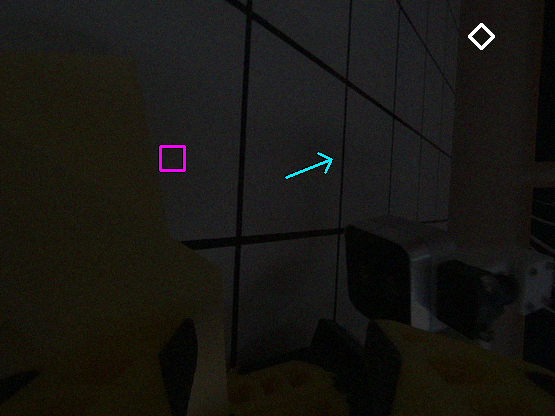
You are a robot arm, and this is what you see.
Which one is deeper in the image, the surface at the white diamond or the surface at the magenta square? the surface at the white diamond
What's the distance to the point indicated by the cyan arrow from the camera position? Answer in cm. ~21.8 centimeters
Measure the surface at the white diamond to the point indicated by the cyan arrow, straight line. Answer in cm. ~55.6 centimeters
